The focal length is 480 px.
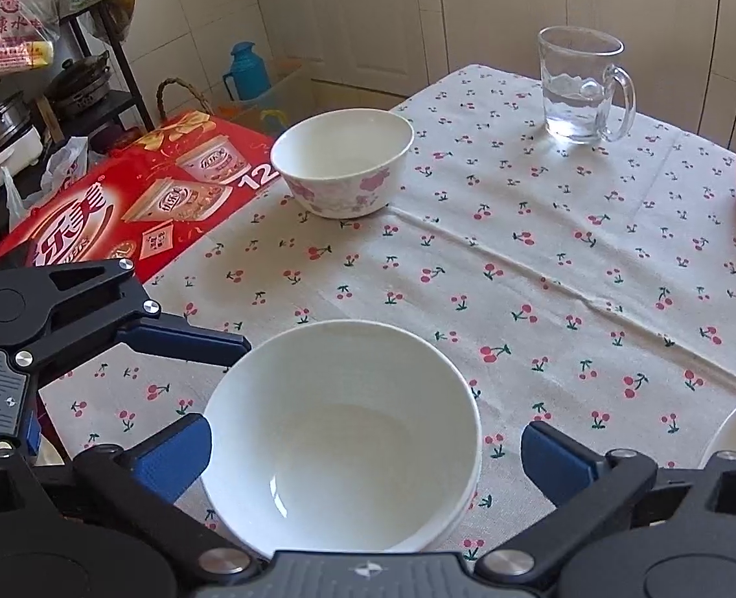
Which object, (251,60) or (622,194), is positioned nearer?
(622,194)

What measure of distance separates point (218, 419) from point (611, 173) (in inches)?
14.52

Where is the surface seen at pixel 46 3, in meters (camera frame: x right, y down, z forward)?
(-0.768, -0.715, 0.800)

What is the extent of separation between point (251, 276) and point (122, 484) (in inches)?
11.09

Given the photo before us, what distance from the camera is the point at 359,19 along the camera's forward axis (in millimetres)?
1388

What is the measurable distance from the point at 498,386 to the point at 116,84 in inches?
61.50

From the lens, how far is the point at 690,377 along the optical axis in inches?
9.29

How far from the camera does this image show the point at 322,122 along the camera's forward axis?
0.389 m

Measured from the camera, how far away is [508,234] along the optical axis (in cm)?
33.8

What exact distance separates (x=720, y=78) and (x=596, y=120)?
0.766 metres

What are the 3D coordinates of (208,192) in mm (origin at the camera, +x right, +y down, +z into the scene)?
(-169, -114, 487)

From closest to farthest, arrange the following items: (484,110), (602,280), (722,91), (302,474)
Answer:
(302,474), (602,280), (484,110), (722,91)

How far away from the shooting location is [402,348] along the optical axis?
0.173 m

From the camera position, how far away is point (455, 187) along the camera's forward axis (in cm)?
38.1

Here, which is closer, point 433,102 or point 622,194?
point 622,194

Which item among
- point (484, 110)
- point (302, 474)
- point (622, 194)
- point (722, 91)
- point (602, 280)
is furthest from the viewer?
point (722, 91)

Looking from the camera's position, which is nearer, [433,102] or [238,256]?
[238,256]

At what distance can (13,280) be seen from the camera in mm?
164

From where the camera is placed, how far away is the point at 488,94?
48.9 cm

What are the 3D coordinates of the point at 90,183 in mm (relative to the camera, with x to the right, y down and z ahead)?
(-375, -158, 563)

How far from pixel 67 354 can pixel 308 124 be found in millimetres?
287

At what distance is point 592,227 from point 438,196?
0.123 metres

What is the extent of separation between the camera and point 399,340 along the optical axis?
173 mm
